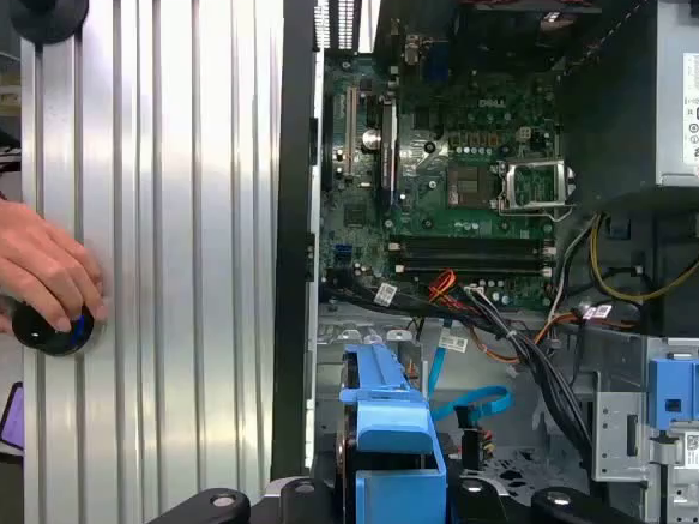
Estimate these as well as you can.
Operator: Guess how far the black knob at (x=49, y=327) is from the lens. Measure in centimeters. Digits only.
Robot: 42.4
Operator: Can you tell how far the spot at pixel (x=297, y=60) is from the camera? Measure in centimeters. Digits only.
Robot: 31.0
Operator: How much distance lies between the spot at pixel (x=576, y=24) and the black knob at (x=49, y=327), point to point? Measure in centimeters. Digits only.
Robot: 50.8
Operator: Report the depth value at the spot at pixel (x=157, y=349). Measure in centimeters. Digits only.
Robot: 47.5
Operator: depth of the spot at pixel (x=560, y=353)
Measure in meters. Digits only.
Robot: 0.433
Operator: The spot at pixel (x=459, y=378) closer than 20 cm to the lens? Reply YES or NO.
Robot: NO
